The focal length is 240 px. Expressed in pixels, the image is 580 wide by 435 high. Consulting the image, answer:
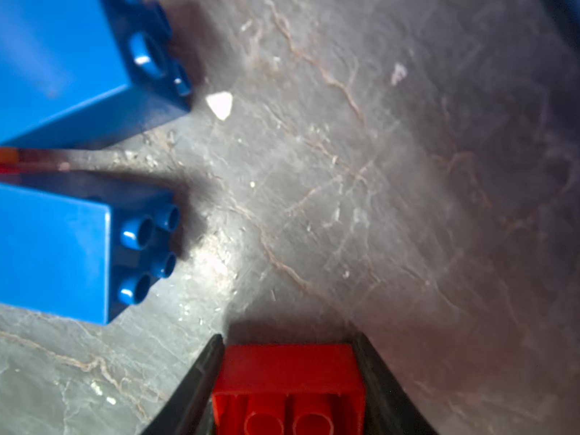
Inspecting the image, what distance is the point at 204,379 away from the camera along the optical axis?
6.9 cm

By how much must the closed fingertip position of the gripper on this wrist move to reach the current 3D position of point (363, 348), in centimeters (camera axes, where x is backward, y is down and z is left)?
(0.7, -0.5, -3.0)

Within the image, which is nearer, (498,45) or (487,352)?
(498,45)

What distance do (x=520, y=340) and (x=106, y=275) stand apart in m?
0.143

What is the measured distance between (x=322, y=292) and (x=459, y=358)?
60 mm

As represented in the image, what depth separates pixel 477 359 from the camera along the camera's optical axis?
9.9cm

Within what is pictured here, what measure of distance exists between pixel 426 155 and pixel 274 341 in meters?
0.087

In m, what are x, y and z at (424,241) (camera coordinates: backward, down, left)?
(-0.090, 0.008, -0.049)

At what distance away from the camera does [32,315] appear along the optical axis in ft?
0.332

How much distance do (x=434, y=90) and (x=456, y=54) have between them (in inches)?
0.46

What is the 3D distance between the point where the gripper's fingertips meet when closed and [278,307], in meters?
0.015

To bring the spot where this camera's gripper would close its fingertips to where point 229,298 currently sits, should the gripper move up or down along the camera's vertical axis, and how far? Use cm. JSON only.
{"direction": "up", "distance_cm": 1.8}

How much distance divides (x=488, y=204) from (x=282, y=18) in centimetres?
9.1

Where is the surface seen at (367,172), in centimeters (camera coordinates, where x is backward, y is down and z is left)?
(-8.6, -1.5, -2.7)

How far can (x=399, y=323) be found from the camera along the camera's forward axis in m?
0.097

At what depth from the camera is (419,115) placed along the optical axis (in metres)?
0.082

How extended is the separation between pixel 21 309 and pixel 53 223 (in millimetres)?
76

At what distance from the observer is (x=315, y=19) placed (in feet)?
0.252

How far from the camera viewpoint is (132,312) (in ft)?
0.326

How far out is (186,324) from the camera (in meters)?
0.100

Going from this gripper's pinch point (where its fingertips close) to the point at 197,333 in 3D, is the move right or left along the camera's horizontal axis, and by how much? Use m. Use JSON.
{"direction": "left", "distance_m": 0.034}

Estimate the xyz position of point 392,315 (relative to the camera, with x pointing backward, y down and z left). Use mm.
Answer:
(-97, 35, -39)

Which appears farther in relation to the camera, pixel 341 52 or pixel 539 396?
pixel 539 396

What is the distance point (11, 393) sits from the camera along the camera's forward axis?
109 mm
